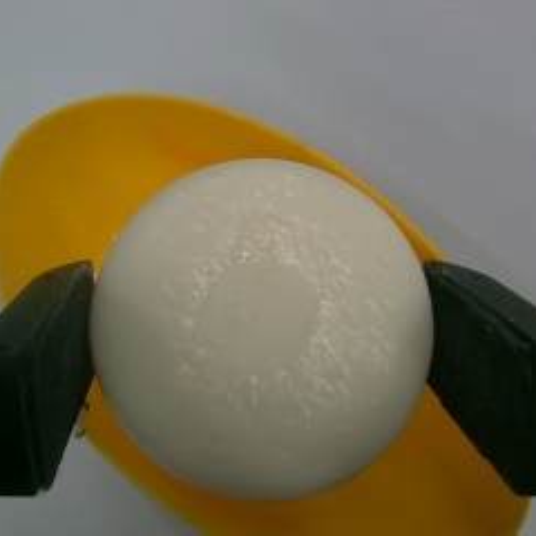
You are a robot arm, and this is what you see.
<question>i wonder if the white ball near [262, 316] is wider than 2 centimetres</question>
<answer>yes</answer>
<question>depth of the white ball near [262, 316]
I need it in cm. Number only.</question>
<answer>7.4</answer>
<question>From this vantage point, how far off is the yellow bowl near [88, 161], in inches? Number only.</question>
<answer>4.7</answer>
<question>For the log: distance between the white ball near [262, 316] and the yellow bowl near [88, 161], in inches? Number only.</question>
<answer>2.7</answer>
